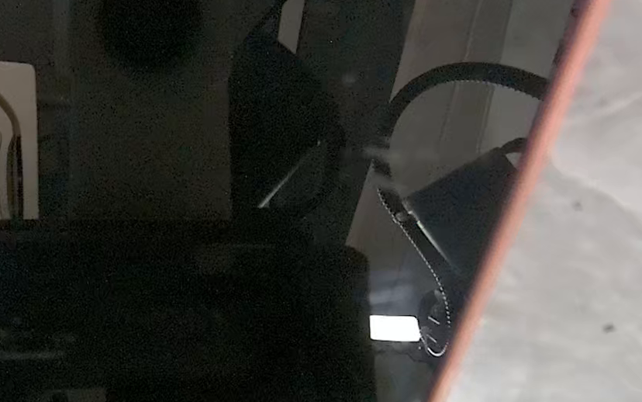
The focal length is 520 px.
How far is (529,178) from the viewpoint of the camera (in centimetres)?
7.9

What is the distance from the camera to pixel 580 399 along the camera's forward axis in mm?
94

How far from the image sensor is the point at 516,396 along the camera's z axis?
0.090m

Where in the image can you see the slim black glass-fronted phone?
[160,130]

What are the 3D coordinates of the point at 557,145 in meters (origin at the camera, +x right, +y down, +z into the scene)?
(0.027, -0.006, 0.079)

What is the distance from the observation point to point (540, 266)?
8.4cm

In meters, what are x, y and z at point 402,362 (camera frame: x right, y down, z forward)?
(0.011, 0.022, 0.082)

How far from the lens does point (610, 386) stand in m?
0.094

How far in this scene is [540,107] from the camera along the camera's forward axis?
76 mm

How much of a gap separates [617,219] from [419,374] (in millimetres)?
32

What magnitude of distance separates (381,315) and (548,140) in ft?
0.095

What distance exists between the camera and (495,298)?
0.083m

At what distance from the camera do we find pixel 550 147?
7.8cm
